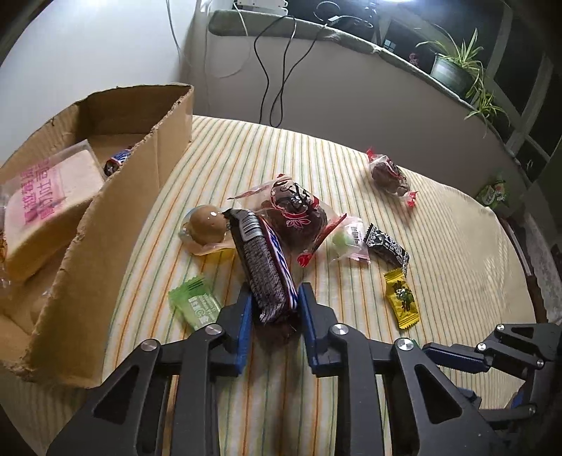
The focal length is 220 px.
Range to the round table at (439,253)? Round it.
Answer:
Its depth is about 19 centimetres.
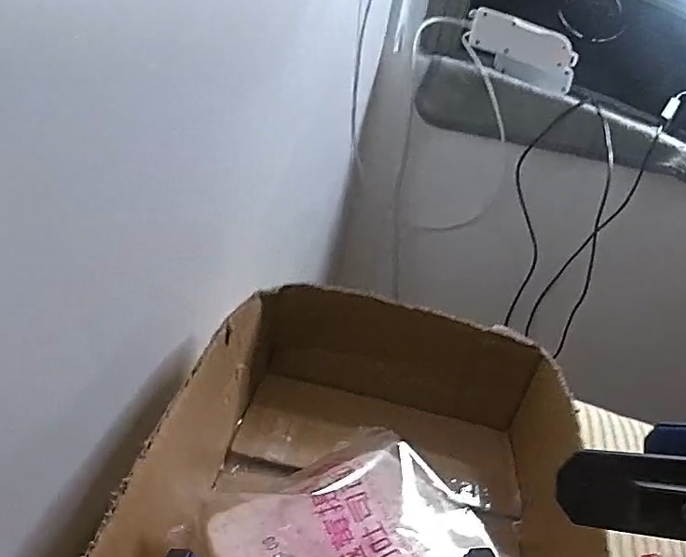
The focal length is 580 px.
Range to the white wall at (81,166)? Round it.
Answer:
Its depth is about 17 centimetres.
